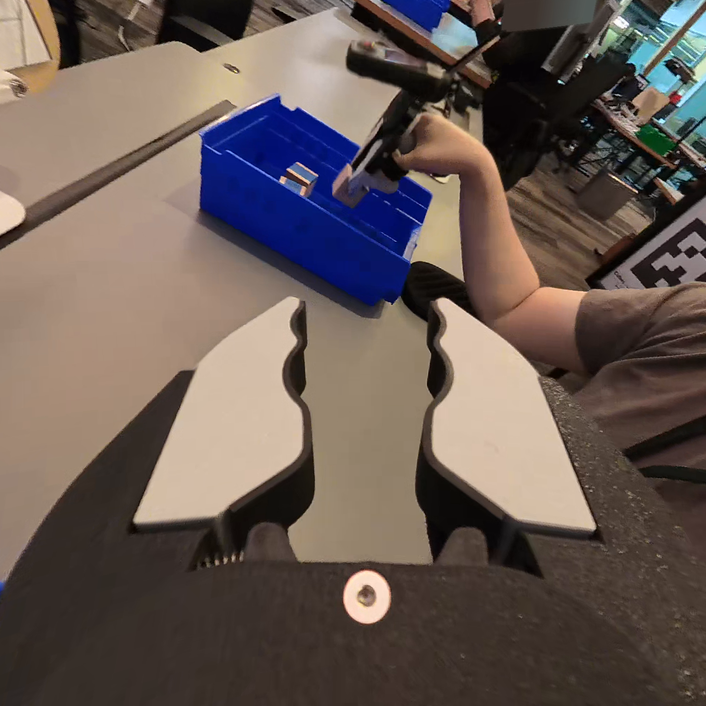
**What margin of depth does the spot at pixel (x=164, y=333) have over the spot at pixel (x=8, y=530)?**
4.7 inches.

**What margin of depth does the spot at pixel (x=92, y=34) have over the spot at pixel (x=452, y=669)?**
71.4 inches.

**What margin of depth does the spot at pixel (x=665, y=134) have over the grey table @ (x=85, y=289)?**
127.5 inches.

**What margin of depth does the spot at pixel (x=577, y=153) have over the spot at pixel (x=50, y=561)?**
170.8 inches.

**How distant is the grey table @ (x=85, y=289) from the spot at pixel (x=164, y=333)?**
3.2 inches.

